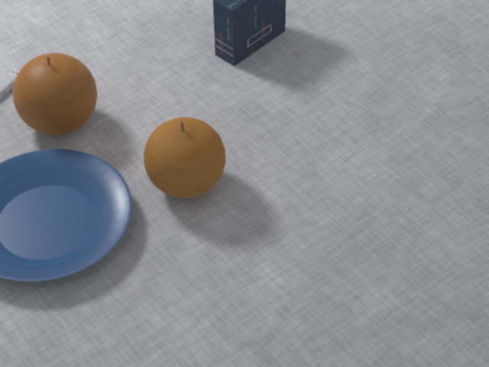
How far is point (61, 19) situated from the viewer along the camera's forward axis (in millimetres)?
1133

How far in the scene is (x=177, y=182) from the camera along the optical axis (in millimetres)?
903

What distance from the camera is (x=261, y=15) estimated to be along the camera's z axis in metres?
1.06

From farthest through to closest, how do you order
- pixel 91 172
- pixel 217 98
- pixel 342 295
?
1. pixel 217 98
2. pixel 91 172
3. pixel 342 295

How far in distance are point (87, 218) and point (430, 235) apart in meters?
0.31

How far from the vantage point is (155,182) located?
3.010 ft

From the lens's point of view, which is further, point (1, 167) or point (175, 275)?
point (1, 167)

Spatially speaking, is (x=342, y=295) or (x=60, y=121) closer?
(x=342, y=295)

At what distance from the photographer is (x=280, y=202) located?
0.94m

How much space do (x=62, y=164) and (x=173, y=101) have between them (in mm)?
143

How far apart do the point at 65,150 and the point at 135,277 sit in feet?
0.53

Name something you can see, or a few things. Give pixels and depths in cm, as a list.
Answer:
- plate [59,213]: 92.9 cm

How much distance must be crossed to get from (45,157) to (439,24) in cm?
46.0

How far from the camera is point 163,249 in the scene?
2.965 feet

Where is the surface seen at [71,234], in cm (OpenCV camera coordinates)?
(-15.7, 4.6, 91.2)

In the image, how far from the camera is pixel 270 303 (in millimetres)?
861

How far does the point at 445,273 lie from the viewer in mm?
881

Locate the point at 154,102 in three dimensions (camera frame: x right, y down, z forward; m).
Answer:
(-0.092, -0.084, 1.037)
